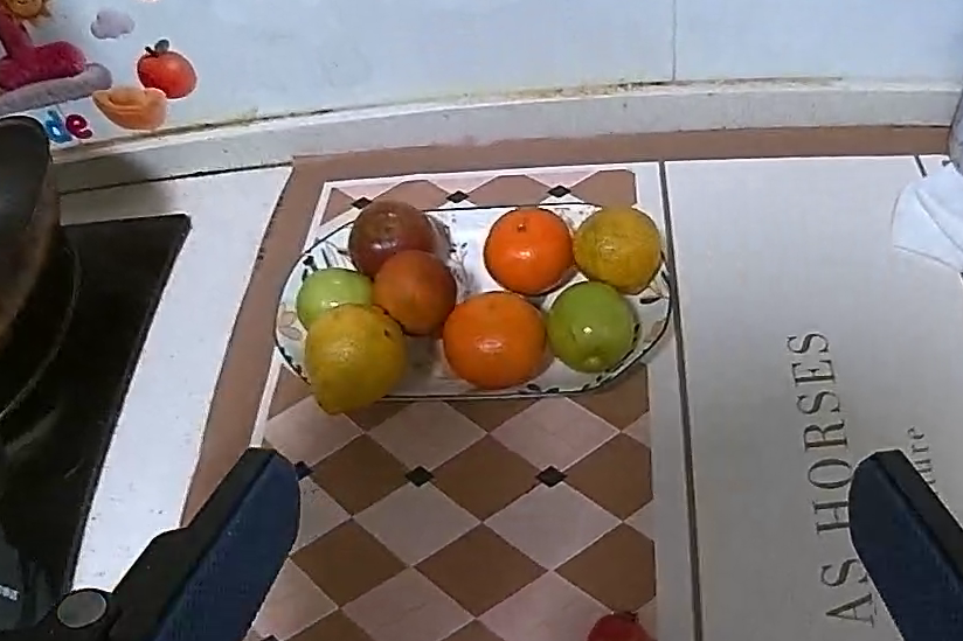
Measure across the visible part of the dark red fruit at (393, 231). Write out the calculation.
True span: about 6.0 cm
Edges: (350, 246), (432, 219)
Span in the image = sqrt((432 - 350)^2 + (246 - 219)^2) = 86 px
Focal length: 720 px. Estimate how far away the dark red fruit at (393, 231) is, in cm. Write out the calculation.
Distance from the camera = focal length * true span / span in the image = 720 * 6.0 / 86 = 50.2 cm
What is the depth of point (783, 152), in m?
0.586
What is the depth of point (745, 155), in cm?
58.7
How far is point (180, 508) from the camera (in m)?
0.419
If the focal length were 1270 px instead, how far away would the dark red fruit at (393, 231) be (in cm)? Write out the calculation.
Distance from the camera = focal length * true span / span in the image = 1270 * 6.0 / 86 = 88.6 cm
